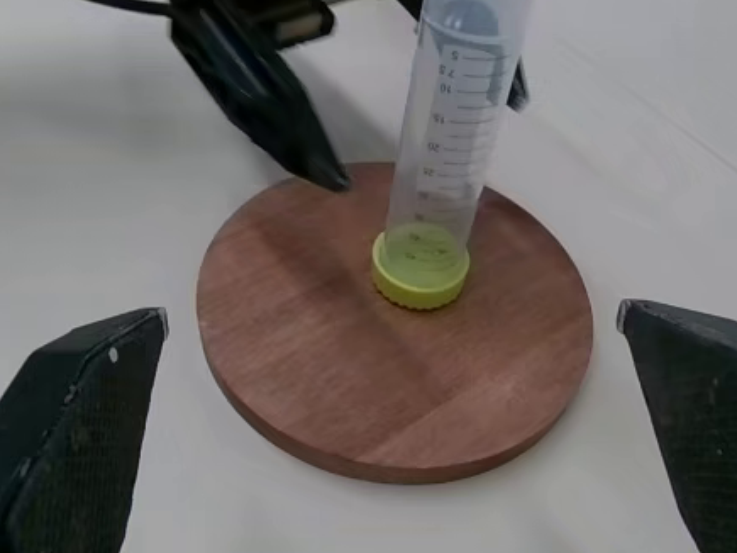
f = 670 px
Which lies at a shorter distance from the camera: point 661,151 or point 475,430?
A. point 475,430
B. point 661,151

A

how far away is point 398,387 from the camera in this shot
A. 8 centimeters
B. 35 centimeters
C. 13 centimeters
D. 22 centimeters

D

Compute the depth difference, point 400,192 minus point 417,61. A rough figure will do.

3 centimeters

